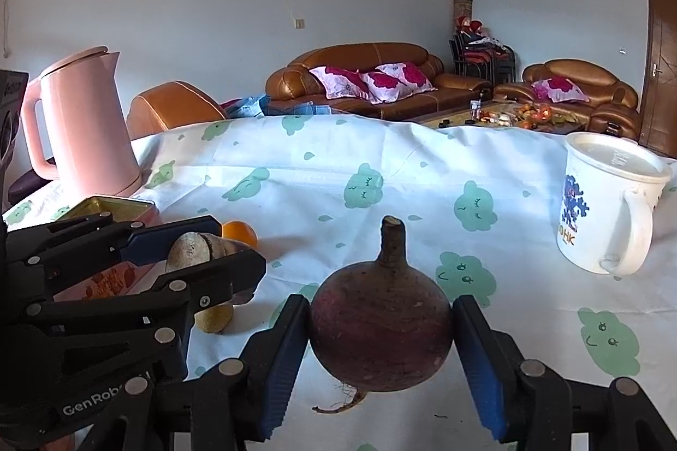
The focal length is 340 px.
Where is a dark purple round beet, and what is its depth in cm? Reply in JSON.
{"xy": [379, 323], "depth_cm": 9.8}
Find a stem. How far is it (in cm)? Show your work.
Position in the image: (391, 257)
Endpoints: (390, 268), (397, 218)
Size in the image = √((397 - 390)² + (268 - 218)²) = 50 px
True size ≈ 1.7 cm
Distance from the camera = focal length · true size / size in the image = 340 · 1.7 / 50 = 11.6 cm
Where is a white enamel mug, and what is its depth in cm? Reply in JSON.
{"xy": [613, 183], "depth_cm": 19.5}
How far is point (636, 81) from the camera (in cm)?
273.2
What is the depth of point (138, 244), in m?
0.133
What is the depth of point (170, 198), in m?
0.372
